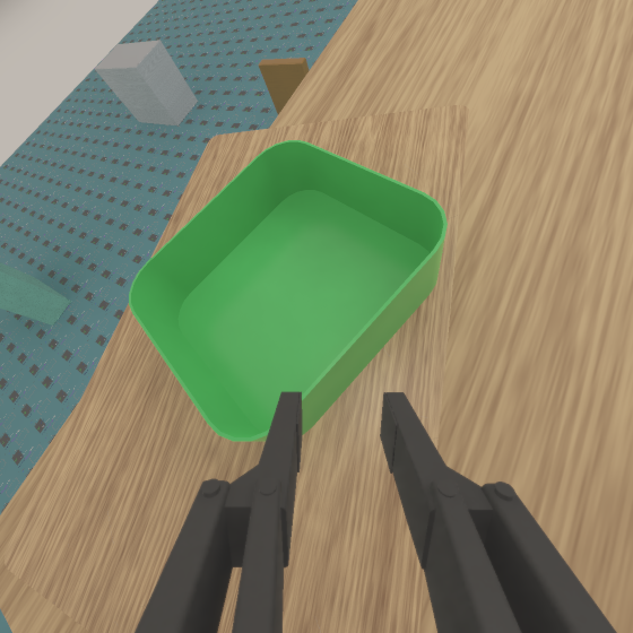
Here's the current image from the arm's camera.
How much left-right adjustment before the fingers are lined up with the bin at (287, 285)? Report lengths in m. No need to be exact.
Approximately 0.04 metres left.
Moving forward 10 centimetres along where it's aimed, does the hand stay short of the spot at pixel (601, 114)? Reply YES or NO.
YES
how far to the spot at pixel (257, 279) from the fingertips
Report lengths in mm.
209 millimetres, roughly.
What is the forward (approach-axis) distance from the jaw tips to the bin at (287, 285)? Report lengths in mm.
The bin at (287, 285) is 178 millimetres ahead.
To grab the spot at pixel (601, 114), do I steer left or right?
Right, as far as I can tell.
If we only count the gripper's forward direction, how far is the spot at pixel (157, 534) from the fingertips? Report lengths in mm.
Approx. 59 millimetres.
